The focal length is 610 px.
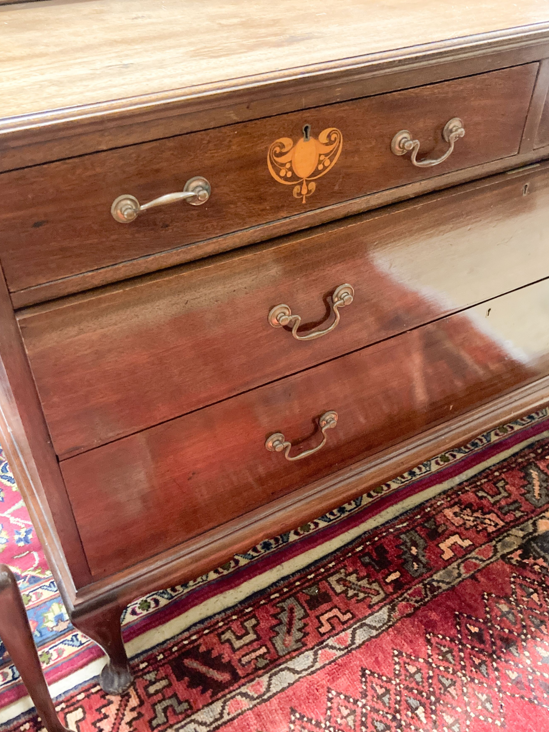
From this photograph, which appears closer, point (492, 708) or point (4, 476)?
point (492, 708)

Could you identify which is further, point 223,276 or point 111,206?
point 223,276

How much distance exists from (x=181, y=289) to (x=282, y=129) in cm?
22

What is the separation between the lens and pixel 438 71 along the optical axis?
0.76 m

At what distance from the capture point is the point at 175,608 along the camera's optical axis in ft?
3.60

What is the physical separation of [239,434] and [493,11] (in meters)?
0.70

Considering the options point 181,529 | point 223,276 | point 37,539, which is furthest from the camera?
point 37,539

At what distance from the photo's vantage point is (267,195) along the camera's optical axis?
73 centimetres

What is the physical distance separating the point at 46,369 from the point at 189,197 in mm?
248

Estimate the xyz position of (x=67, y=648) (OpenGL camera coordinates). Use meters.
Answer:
(-0.36, -0.49, -1.04)

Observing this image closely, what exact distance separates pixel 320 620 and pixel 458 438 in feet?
1.42

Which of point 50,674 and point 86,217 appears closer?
point 86,217

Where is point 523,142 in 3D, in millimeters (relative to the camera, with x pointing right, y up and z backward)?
(368, 330, -908)

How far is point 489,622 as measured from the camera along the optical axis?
1.07 meters

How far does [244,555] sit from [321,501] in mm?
241

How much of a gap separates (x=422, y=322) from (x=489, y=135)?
0.95 ft

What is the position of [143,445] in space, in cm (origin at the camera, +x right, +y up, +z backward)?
(-18, -11, -81)

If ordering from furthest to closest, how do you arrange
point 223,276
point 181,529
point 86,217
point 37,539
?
point 37,539 → point 181,529 → point 223,276 → point 86,217

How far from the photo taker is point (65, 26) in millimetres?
821

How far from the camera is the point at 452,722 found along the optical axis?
3.09 ft

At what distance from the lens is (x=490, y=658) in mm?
1023

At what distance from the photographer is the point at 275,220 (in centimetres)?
75

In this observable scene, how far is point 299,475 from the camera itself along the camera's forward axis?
1.03 meters
